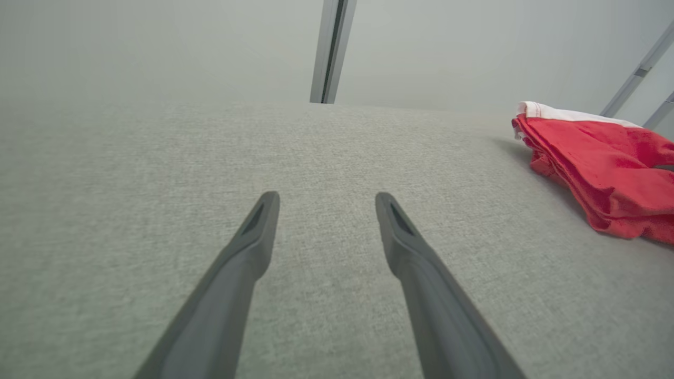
Check whether the distance from the camera to point (452, 332) is below 9.1 cm. (yes/no)
Answer:
yes
Which sits closer to the camera, point (70, 92) or point (566, 249), in this frame? Reply in plain English.
Answer:
Point (566, 249) is closest.
Check whether the distance from the camera to point (97, 288) exceeds 16 cm. (yes/no)
Answer:
no
At what distance from the camera does point (323, 112) appear, in cm? Reply in plain English.
Answer:
It's roughly 28.5 cm from the lens.
Which of point (571, 206) or point (537, 127) is the shorter distance from the camera? Reply in plain English.
Answer:
Point (571, 206), by the look of it.
